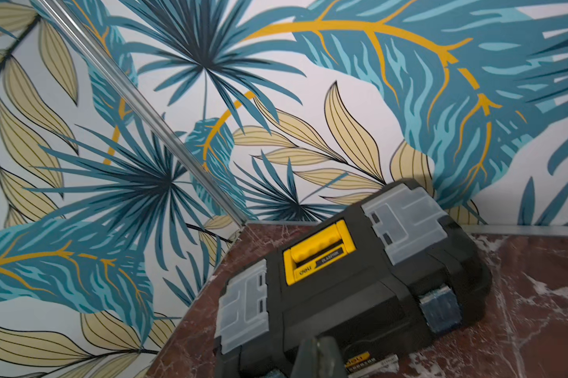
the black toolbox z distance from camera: 34.8 cm
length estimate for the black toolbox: 38.4 cm
